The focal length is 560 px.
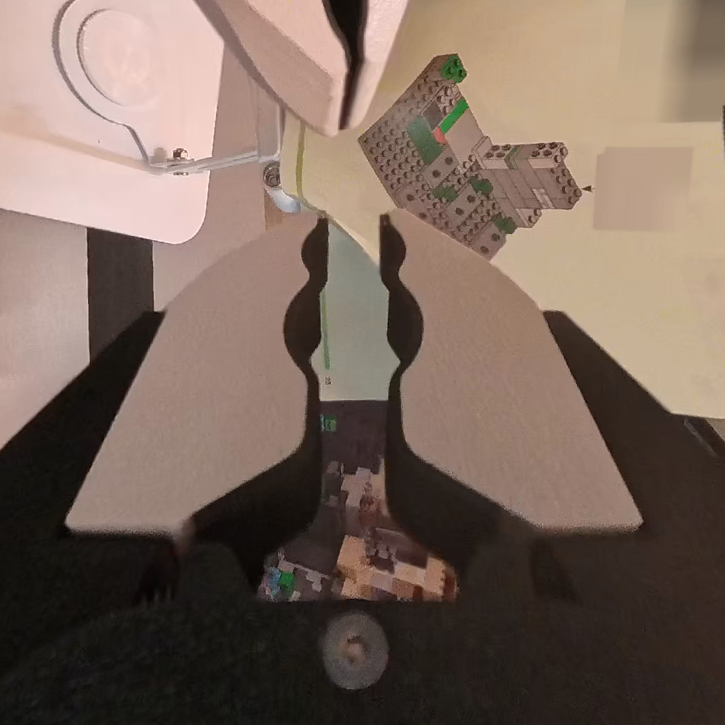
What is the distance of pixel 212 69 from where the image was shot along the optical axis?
15.67 inches

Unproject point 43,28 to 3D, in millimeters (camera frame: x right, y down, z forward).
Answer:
(-190, -199, 298)

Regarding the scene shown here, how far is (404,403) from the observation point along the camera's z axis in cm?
8.1

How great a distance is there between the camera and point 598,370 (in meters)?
0.09

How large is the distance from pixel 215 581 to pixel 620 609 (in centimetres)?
4.1

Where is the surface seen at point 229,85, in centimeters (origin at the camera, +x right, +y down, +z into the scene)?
(-10.9, -22.7, 41.9)

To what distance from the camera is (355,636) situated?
0.189 ft

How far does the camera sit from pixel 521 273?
0.796 ft

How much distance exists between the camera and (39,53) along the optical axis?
29.9 centimetres

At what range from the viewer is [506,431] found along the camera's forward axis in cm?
7.8

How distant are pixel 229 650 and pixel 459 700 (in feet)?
0.07

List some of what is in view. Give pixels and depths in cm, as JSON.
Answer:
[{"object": "page", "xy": [627, 311], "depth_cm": 24.0}]

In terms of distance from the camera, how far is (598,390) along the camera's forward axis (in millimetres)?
83
